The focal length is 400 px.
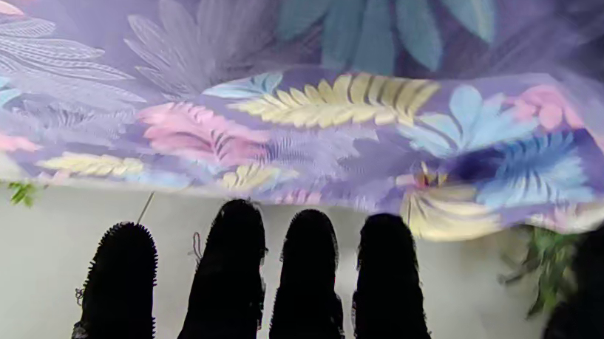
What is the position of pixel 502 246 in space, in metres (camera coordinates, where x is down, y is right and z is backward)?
(0.181, 0.472, -0.976)

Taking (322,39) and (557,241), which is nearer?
(322,39)

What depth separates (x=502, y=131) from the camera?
0.222 m

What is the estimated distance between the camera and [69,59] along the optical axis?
5.83 inches

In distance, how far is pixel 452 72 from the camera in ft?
0.421

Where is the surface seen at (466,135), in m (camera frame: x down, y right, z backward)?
(-0.019, 0.090, -0.225)

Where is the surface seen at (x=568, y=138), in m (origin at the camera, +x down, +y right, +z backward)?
(-0.017, 0.143, -0.221)

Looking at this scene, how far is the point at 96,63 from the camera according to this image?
148 millimetres

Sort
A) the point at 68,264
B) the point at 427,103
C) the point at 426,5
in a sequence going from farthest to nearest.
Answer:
the point at 68,264
the point at 427,103
the point at 426,5

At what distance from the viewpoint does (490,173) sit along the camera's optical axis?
0.257 metres

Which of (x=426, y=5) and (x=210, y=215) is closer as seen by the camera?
(x=426, y=5)

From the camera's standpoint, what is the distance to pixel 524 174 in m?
0.243

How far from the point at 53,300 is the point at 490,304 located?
0.890 meters

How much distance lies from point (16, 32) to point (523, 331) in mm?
1105

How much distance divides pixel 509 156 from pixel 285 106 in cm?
14.1

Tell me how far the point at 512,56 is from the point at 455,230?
20.7 centimetres

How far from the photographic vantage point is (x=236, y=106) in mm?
201

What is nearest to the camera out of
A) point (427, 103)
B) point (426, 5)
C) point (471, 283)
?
point (426, 5)

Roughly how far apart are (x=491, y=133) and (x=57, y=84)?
216 millimetres

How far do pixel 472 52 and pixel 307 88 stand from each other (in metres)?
0.075

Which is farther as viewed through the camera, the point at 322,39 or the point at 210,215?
the point at 210,215

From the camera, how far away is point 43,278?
1.709ft

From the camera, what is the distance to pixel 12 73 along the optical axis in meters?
0.162
